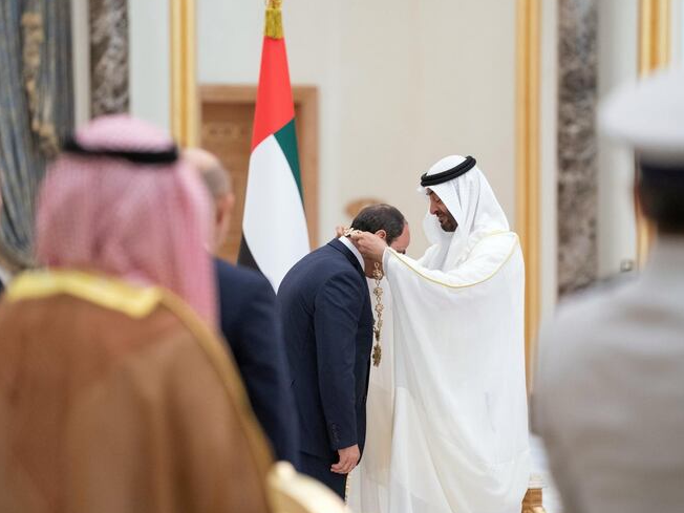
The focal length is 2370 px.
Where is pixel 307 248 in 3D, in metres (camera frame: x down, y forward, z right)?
(-0.04, 11.19, -0.16)

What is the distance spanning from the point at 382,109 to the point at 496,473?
8.05 m

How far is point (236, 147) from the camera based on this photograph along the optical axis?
17.3 metres

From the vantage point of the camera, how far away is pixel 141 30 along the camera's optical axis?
594 inches

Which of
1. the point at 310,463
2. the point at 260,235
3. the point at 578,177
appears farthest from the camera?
the point at 578,177

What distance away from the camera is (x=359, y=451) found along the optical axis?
8742 mm

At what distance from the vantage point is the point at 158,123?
15.1 meters

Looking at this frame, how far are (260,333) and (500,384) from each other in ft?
16.2

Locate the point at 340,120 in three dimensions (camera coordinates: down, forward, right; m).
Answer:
(-0.99, 17.20, -0.01)

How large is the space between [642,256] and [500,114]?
5.32 ft

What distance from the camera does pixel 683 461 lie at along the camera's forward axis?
10.3 ft

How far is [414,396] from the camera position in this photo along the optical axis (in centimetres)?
950

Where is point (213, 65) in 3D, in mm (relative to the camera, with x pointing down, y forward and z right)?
(-1314, 16321, -885)

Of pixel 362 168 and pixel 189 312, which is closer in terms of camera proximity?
pixel 189 312

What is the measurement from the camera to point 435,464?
9464mm

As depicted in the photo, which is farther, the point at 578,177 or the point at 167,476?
the point at 578,177

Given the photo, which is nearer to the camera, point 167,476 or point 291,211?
point 167,476

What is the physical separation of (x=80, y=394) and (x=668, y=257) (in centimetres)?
82

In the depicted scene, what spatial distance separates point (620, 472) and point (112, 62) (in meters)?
11.9

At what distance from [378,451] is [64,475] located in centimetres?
627

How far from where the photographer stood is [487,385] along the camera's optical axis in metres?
9.69

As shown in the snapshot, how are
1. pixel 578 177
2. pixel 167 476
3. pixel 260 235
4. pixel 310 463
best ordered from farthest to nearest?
pixel 578 177
pixel 260 235
pixel 310 463
pixel 167 476

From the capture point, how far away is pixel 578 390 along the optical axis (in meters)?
3.33
